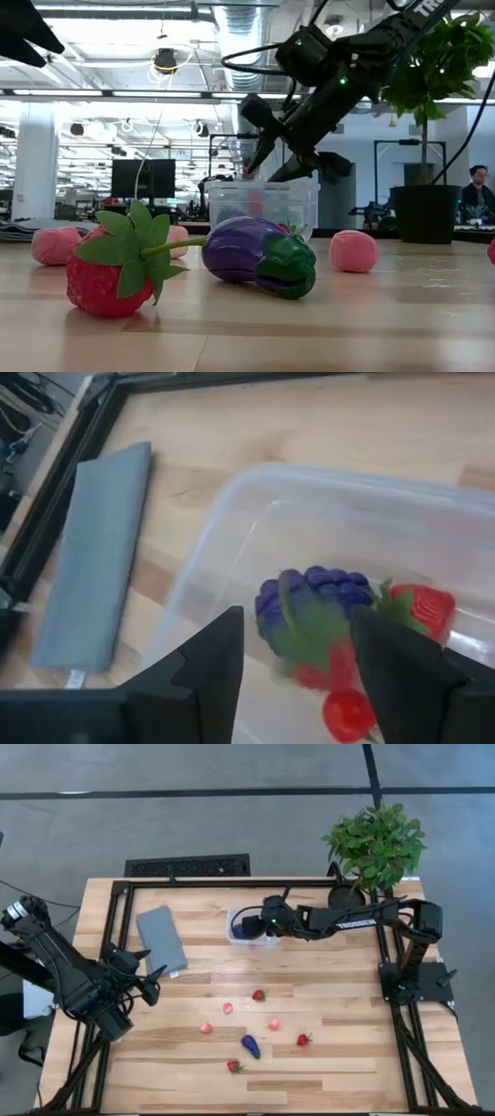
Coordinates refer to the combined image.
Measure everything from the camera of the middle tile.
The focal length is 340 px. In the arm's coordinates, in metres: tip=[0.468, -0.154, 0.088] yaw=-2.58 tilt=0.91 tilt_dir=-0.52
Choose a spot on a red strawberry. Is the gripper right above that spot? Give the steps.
Red strawberry: pixel (421, 609)
Going straight down, the gripper lands at: (378, 654)
Offset right in the image ≈ 0.029 m
Offset up in the image ≈ 0.015 m
Image right, in the arm's axes = (cos(yaw), sin(yaw)) = (cos(-2.58), sin(-2.58)) = (-0.846, -0.533)
Image up, in the arm's axes = (-sin(yaw), cos(yaw)) = (0.533, -0.846)
Move = offset right * image right + offset up * image up = 0.029 * (-0.846, -0.533) + 0.015 * (0.533, -0.846) = (-0.017, -0.028) m
Target = tip + move = (0.468, -0.154) + (-0.017, -0.028) = (0.451, -0.182) m
Distance to move = sqrt((-0.017)^2 + (-0.028)^2) = 0.033 m
Lined up (within 0.02 m)? 0.033 >= 0.02, so no
